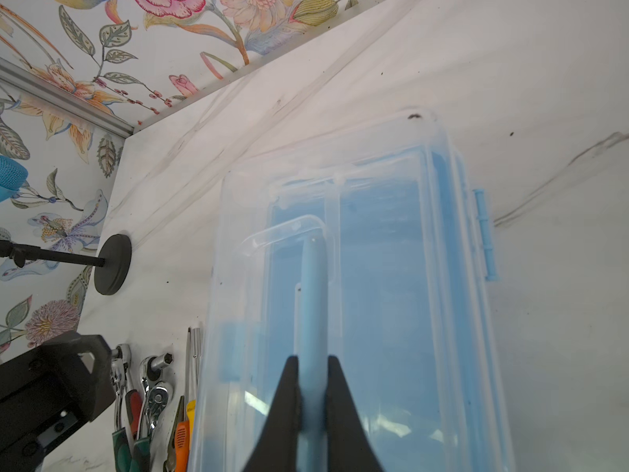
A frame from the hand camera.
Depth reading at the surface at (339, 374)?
3.3 inches
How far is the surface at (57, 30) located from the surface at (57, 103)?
7.9 inches
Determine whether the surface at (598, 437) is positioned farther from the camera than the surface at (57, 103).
nope
